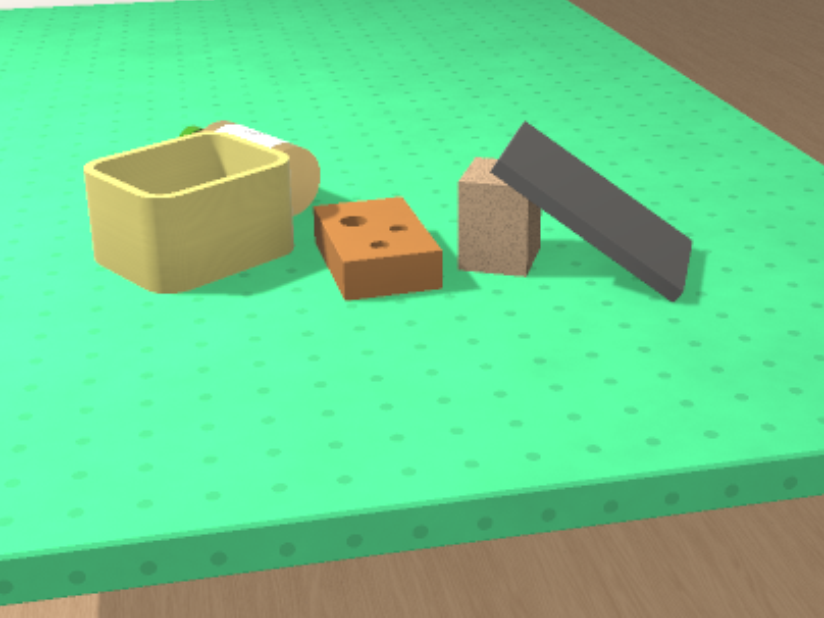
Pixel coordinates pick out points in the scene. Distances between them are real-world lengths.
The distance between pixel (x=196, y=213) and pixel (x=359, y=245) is 11.6 centimeters.
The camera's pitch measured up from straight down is 64°.
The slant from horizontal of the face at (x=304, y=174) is 90°.
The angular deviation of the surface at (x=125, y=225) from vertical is 0°.
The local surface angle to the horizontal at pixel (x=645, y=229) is 33°.
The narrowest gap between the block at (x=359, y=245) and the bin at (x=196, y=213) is 1.7 centimeters.
